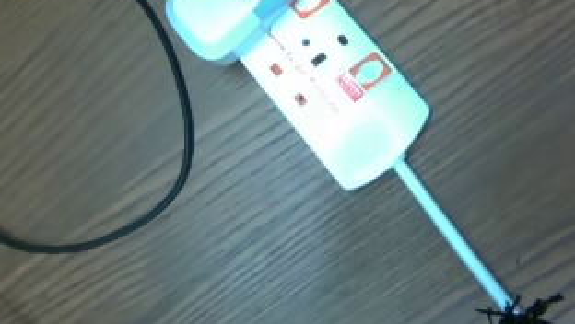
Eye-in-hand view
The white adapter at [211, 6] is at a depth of 0.320 m.
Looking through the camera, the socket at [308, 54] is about 0.344 m away.
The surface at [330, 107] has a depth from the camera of 0.343 m.
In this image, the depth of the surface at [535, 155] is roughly 0.356 m.
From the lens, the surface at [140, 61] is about 0.385 m away.
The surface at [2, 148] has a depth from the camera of 0.398 m.
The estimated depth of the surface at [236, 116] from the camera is 0.377 m.
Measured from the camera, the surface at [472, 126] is 0.360 m away.
